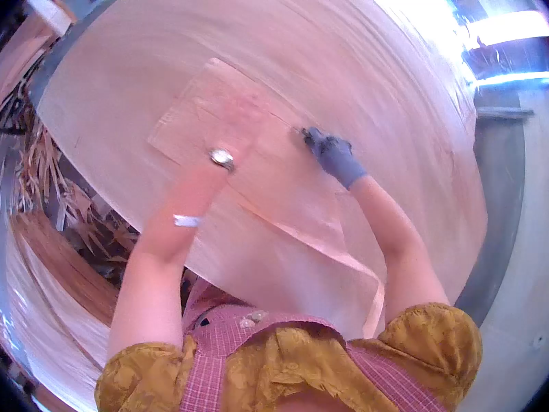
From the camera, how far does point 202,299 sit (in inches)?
22.94

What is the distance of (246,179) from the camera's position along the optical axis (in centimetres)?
46.7

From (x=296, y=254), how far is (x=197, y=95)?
18.14 inches

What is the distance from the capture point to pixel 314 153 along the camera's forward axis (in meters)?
0.48

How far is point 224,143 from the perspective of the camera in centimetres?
43.8

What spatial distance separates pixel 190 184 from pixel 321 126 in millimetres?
353

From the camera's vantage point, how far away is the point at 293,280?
56.0 cm

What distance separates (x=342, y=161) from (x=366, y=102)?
27.4 cm

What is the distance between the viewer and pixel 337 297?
59.6 centimetres

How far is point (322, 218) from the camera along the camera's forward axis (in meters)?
0.54

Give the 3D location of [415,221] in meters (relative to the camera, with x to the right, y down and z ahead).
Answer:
(0.509, 0.062, 0.641)

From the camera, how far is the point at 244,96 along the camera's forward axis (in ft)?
1.45

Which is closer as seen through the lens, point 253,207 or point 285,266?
point 253,207

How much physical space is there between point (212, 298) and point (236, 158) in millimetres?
425

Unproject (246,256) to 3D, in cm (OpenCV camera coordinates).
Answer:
(-6.8, 12.4, 50.9)

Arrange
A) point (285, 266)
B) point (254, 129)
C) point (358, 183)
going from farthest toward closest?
point (285, 266) → point (254, 129) → point (358, 183)

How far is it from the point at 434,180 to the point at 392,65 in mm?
473

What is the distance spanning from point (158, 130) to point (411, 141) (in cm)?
77.2

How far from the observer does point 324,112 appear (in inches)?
20.07

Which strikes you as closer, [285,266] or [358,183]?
[358,183]

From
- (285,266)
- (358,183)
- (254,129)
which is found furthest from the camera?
(285,266)

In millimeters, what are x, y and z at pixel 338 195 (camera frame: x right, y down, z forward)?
(173, -26, 550)
